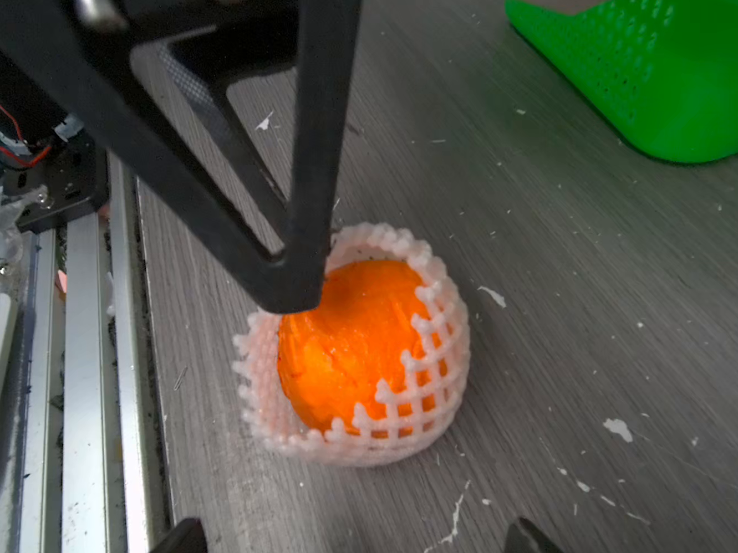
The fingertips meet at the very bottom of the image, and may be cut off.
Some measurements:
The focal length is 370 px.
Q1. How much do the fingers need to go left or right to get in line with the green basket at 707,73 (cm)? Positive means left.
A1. -15

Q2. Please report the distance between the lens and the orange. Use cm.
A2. 12

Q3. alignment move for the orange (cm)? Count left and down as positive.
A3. (1, -3)

